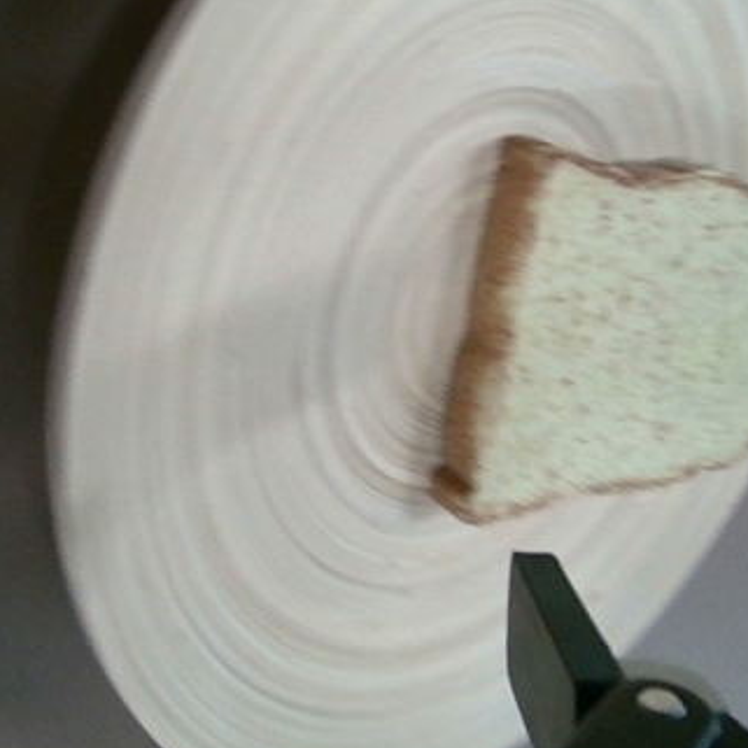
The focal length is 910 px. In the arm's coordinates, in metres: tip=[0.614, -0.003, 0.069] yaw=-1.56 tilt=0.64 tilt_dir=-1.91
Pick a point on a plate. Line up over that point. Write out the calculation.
Plate: pixel (318, 394)
Spot straight below the gripper: (138, 501)
Offset right in the picture: about 0.063 m
Offset up in the picture: about 0.000 m
Picture right, in the arm's axes = (cos(yaw), sin(yaw)) = (cos(-1.56), sin(-1.56)) = (0.011, -1.000)
Picture up, in the arm's axes = (-sin(yaw), cos(yaw)) = (1.000, 0.011)
Move = offset right * picture right + offset up * picture up = 0.063 * (0.011, -1.000) + 0.000 * (1.000, 0.011) = (0.001, -0.063) m
Goal = tip + move = (0.614, -0.003) + (0.001, -0.063) = (0.615, -0.066) m
Length of the move = sqrt(0.001^2 + (-0.063)^2) = 0.063 m
Lined up before moving (within 0.02 m)? 0.063 >= 0.02, so no
